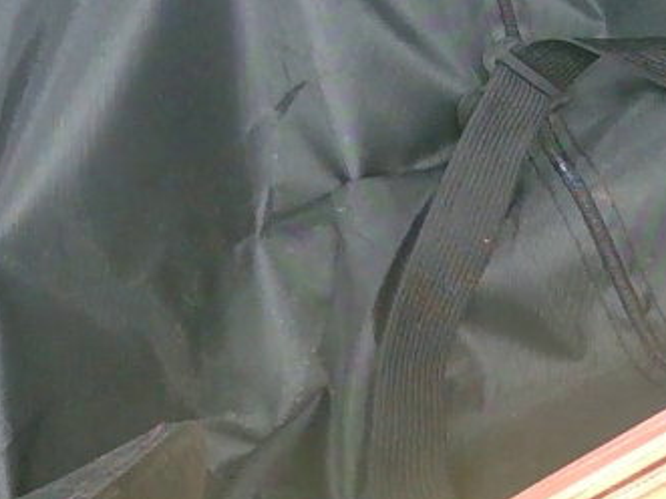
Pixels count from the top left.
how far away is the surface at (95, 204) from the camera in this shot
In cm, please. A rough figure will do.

27 centimetres

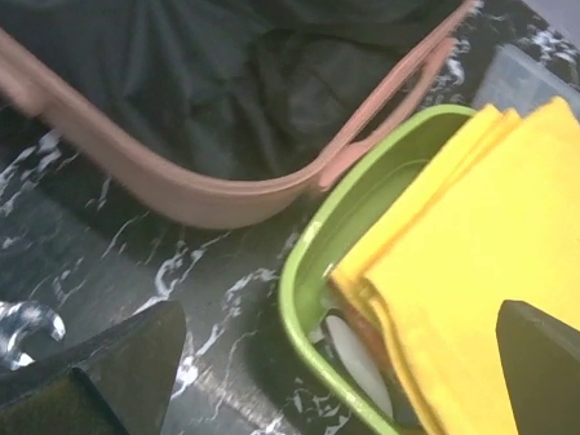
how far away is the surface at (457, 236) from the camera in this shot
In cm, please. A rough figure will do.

38 centimetres

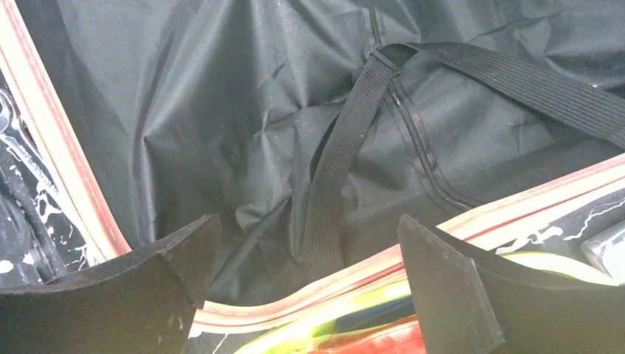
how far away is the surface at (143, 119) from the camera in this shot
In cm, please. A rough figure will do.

21 centimetres

